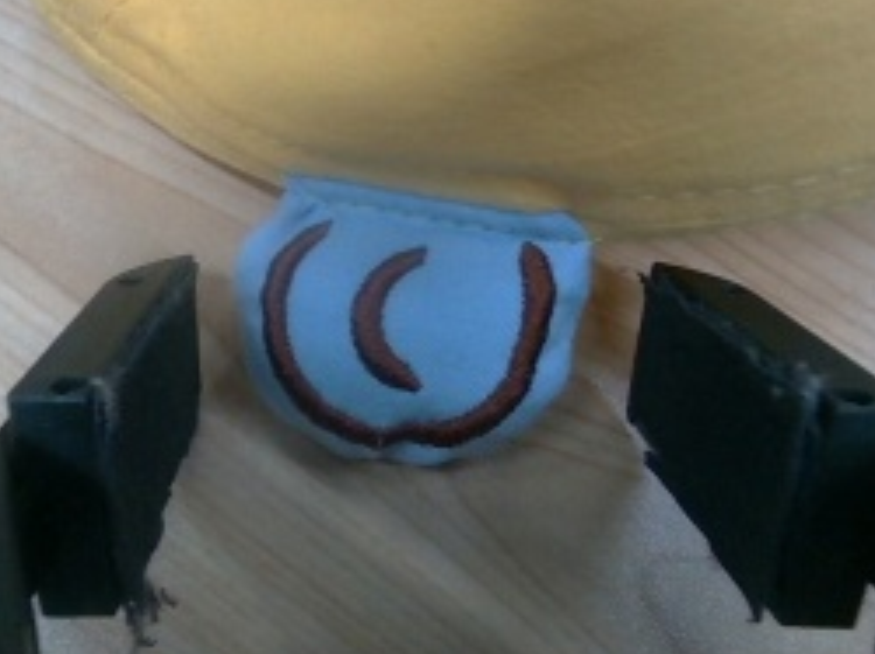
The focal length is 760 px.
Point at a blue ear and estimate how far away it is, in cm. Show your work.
Pixel: (411, 292)
Opposite edges: (244, 304), (573, 352)
Size in pixels = √((573 − 244)² + (352 − 304)²) = 332 px
Real size ≈ 4.1 cm
Depth = focal length × real size ÷ size in pixels = 760 × 4.1 ÷ 332 = 9.4 cm
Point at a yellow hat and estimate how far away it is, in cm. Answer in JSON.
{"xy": [449, 75], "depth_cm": 8.0}
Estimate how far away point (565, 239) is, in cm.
8.9
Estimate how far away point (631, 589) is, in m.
0.10
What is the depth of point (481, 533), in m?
0.10
